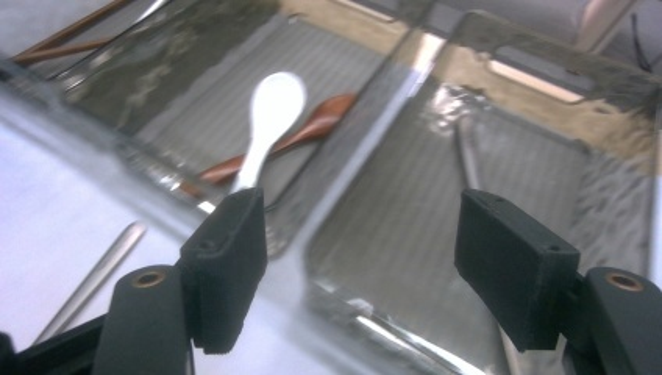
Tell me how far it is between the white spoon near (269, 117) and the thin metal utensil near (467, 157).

About 173 millimetres

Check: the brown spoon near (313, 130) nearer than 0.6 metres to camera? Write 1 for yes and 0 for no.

1

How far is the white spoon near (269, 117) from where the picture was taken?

About 282 millimetres

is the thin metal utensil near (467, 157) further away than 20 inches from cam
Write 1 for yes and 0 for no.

0

